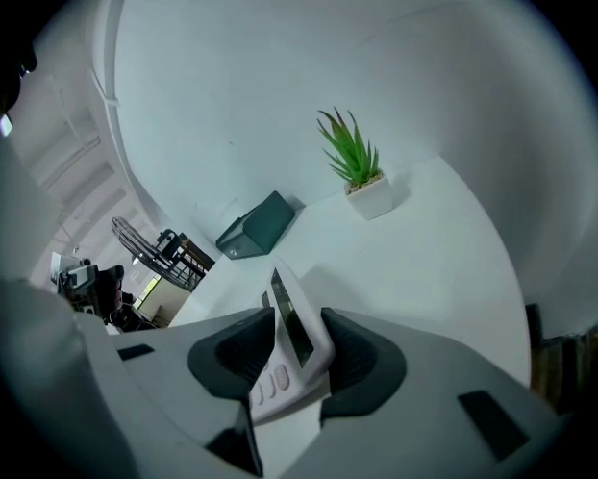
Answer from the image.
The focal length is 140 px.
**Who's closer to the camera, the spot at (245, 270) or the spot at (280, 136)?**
spot at (280, 136)

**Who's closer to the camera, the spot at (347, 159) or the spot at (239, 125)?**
spot at (347, 159)

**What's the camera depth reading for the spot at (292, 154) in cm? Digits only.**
29

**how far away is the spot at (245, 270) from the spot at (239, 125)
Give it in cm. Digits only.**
35

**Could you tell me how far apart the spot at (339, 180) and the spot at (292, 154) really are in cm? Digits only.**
12

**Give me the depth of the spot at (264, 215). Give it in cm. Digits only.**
32

